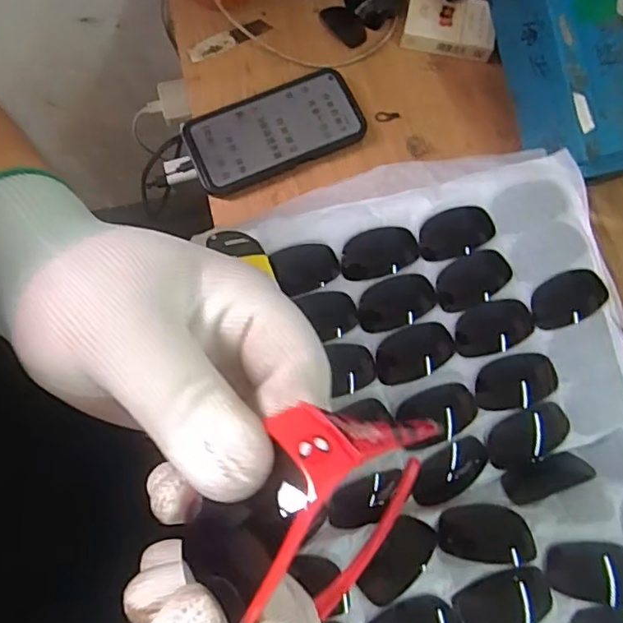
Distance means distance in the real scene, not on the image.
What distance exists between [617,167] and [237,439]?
0.43m

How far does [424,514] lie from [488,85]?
41.2 centimetres

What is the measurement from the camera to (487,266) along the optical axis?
0.42 m

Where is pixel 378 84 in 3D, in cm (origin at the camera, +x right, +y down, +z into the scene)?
(6.6, -22.6, 53.9)

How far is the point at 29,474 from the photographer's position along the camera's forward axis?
0.865 ft

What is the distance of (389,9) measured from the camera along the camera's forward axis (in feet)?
1.87

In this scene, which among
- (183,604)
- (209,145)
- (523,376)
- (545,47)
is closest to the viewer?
(183,604)

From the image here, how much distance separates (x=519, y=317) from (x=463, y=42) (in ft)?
0.97

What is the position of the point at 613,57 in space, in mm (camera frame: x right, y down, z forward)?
(239, -202, 437)

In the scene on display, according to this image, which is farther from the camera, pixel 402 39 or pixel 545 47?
pixel 402 39

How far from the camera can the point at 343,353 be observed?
375 millimetres

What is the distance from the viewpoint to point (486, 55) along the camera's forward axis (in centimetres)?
54.3

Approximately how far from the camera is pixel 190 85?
0.53m

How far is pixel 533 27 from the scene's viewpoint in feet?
1.47

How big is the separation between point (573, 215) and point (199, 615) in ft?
1.20

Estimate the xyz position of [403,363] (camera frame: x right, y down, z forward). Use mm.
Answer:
(65, 36, 403)

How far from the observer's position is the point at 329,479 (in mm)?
142

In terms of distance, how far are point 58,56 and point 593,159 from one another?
635 mm

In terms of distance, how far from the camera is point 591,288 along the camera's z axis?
41.4cm

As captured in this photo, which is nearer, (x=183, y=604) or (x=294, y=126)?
(x=183, y=604)

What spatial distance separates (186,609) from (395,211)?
297 millimetres

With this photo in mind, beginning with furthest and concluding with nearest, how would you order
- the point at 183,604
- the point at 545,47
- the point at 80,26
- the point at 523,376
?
the point at 80,26 > the point at 545,47 > the point at 523,376 > the point at 183,604
